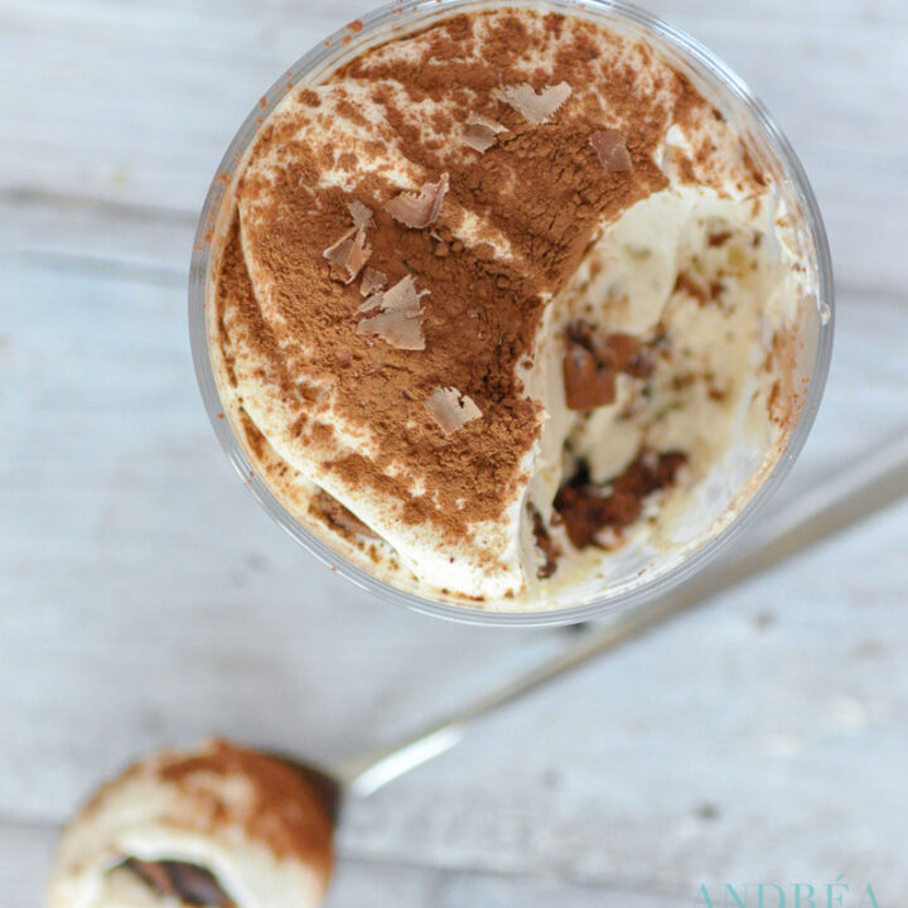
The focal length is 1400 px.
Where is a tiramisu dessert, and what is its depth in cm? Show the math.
Pixel: (506, 305)
Edge pixels: (319, 532), (692, 83)
Span in pixels = √((692 - 319)² + (532 - 83)²) = 584 px
Real span ≈ 7.0 cm
Depth = focal length × real span / span in pixels = 1400 × 7.0 / 584 = 16.8 cm
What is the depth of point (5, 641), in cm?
22.3
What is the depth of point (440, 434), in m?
0.164
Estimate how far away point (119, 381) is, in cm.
21.2
